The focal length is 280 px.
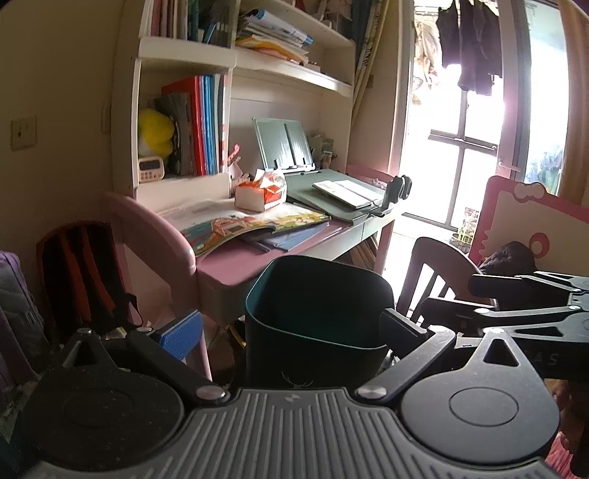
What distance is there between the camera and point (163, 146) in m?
0.65

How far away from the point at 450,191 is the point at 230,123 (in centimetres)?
246.5

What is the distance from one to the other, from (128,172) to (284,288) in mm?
474

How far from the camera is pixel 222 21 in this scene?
59.6 cm

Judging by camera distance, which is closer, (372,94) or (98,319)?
(98,319)

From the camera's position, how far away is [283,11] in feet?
2.46

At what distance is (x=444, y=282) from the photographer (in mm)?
575

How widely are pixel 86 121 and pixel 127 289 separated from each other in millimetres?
524

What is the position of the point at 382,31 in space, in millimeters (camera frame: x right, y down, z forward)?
(464, -1097, 1052)

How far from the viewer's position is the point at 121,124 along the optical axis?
557 mm

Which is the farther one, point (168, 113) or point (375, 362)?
point (168, 113)

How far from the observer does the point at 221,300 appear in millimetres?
434

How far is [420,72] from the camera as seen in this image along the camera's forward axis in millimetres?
1717

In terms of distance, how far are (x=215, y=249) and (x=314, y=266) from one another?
0.616ft

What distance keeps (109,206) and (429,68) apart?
2314 millimetres

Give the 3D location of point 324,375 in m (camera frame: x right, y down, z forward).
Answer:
(0.043, 0.178, 0.341)

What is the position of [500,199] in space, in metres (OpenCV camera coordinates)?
(0.911, -0.192, 0.944)

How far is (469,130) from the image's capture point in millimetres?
2172

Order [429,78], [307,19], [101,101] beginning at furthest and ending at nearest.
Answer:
[429,78]
[307,19]
[101,101]

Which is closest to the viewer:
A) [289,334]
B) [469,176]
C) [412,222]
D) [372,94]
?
[289,334]

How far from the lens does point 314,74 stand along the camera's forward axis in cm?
96.7

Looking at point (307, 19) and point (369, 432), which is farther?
point (307, 19)

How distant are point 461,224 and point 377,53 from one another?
2.09m
